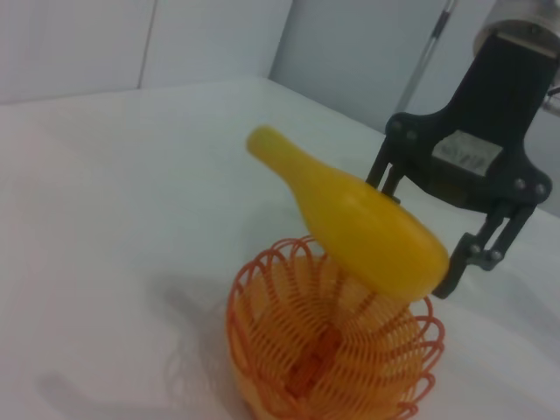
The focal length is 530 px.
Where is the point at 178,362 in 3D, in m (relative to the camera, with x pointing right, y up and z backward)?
(-0.055, -0.087, -0.310)

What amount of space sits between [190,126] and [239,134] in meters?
0.07

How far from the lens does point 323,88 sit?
1.03 metres

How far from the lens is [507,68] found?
0.29 m

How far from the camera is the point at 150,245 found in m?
0.40

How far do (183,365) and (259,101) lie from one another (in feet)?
2.00

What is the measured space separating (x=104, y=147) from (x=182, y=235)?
0.509 ft

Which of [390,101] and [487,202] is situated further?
[390,101]

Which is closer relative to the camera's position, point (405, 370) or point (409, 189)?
point (405, 370)

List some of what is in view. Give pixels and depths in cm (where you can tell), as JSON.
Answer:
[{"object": "banana", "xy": [359, 223]}, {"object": "basket", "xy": [332, 359], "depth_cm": 33.8}]

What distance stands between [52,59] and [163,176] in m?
0.18

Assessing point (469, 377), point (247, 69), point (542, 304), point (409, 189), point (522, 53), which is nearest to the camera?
point (522, 53)

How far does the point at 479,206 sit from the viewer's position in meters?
0.32

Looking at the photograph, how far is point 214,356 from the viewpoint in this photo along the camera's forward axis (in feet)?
1.06

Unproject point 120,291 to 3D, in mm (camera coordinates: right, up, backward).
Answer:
(-99, -51, -347)

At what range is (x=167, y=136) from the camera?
1.962 ft

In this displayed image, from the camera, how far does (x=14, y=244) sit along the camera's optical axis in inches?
13.90

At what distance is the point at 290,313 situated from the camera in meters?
0.35
